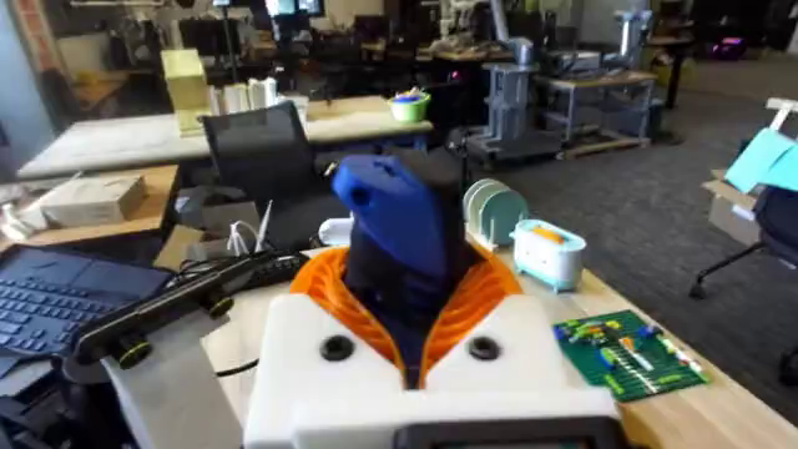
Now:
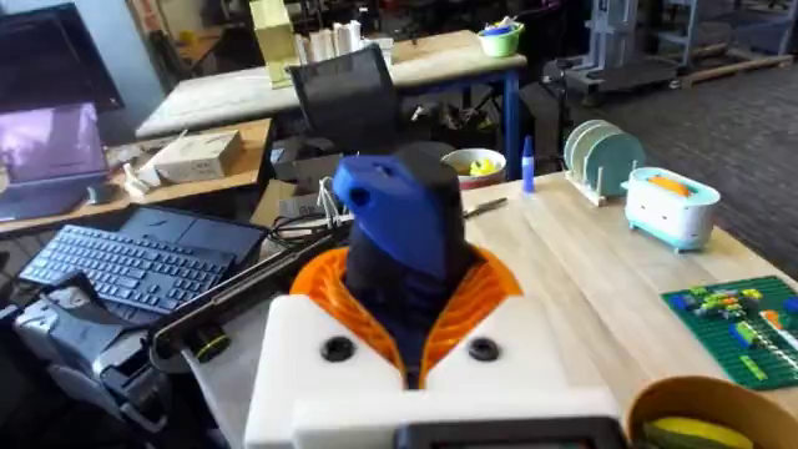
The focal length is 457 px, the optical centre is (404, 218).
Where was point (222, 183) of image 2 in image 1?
[121, 228]
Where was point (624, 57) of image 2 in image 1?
[517, 131]
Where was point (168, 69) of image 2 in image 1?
[62, 109]
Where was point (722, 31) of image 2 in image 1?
[595, 115]
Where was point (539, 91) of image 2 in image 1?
[444, 155]
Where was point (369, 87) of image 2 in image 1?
[283, 141]
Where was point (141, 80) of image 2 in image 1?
[29, 118]
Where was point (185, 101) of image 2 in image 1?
[79, 143]
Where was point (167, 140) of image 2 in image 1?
[56, 182]
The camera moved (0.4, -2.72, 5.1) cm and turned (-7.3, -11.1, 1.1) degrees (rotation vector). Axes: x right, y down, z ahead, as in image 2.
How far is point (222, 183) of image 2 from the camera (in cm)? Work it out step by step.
Same point in image 1: (121, 228)
Lens distortion: small
Without the rotation = (121, 228) rotated by (7.3, 11.1, -1.1) degrees = (230, 175)
Parallax in x = 230 − 222 = 8 px, too small to triangulate
Estimated depth ≈ 135.6 cm
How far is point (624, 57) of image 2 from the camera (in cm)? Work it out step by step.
Same point in image 1: (517, 131)
Lens distortion: small
Without the rotation = (517, 131) rotated by (7.3, 11.1, -1.1) degrees = (621, 57)
Parallax in x = 621 − 624 = -3 px, too small to triangulate
Estimated depth ≈ 349.9 cm
